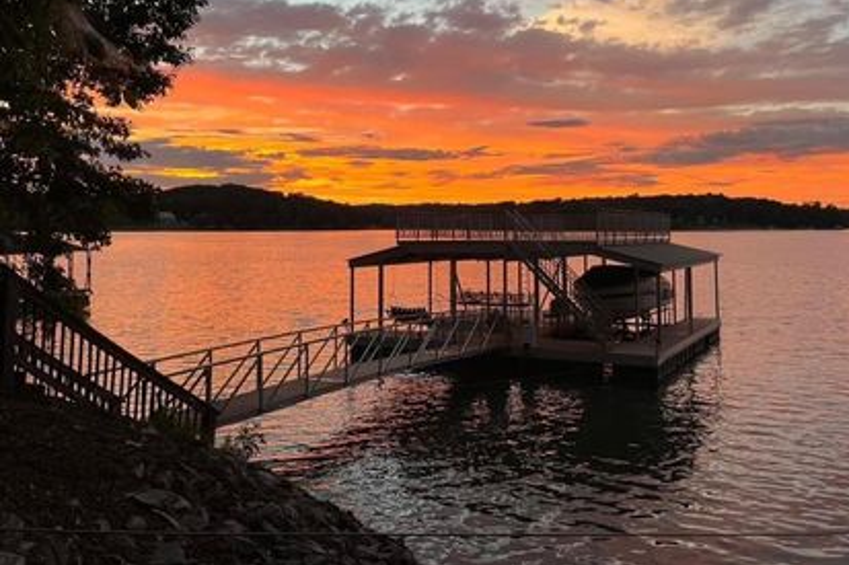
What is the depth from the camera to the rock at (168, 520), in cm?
884.4
